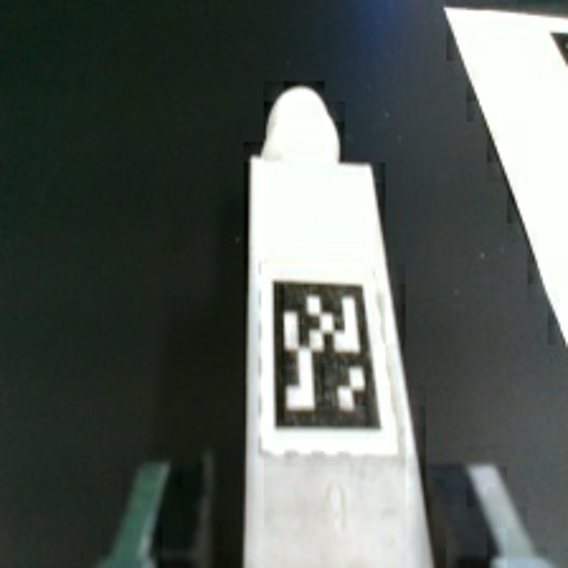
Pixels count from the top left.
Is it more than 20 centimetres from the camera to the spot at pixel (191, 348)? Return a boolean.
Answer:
False
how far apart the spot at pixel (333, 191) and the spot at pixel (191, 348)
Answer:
Approximately 4.8 centimetres.
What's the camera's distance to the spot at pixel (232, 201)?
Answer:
Approximately 13.8 centimetres.
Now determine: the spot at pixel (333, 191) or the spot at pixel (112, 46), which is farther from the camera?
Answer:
The spot at pixel (112, 46).
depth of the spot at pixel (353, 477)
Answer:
Approximately 6.3 centimetres.
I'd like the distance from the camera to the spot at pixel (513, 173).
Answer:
Approximately 15.5 centimetres.
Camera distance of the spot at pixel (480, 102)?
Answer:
Approximately 17.2 centimetres.
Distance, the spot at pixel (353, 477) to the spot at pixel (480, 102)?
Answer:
Approximately 14.4 centimetres.
